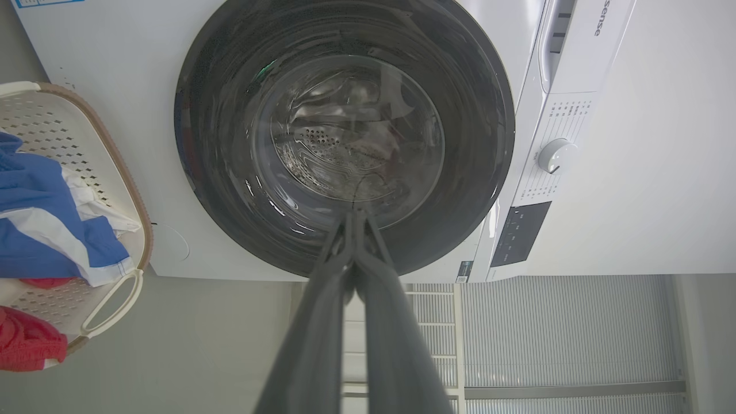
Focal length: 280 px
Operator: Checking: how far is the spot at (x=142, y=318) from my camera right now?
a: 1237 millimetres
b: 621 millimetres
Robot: b
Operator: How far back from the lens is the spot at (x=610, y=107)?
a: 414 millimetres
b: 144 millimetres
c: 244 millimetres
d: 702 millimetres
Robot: a
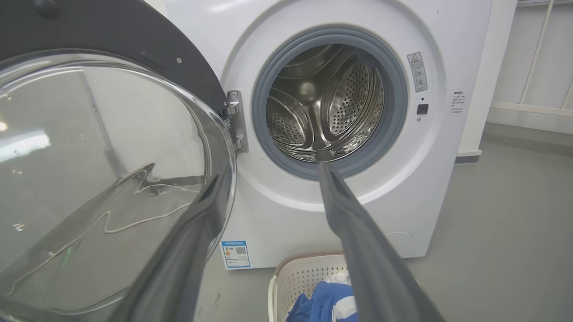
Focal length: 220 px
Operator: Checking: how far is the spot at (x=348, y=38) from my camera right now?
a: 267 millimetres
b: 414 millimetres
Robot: b
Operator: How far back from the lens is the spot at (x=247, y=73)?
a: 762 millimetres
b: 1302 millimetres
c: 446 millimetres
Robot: c
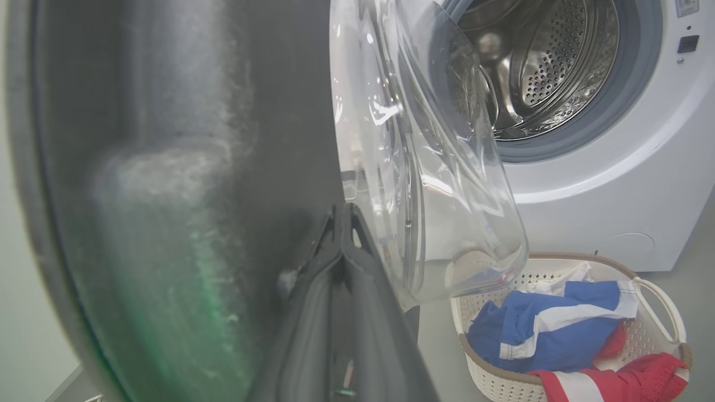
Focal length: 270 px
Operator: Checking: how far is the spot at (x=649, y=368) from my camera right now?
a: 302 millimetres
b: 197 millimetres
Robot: a
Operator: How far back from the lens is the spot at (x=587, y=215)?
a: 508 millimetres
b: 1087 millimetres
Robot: a
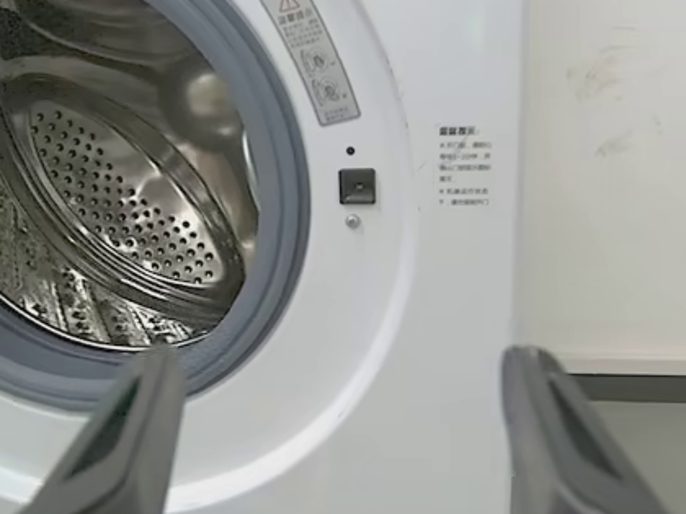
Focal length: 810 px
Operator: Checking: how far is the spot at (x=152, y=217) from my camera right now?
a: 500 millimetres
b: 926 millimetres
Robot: b
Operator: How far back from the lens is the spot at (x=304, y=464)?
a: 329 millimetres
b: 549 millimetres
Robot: b
